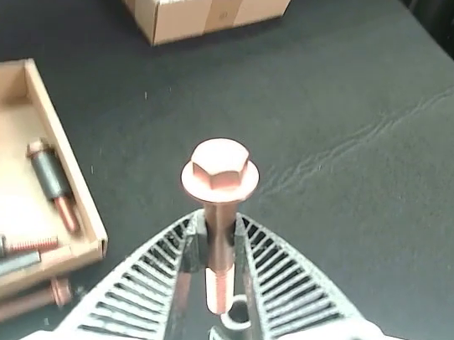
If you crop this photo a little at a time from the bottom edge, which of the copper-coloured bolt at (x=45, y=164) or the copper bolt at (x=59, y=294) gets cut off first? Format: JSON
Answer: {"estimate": "the copper bolt"}
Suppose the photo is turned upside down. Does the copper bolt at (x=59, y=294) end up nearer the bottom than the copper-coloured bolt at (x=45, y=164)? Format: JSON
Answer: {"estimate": "no"}
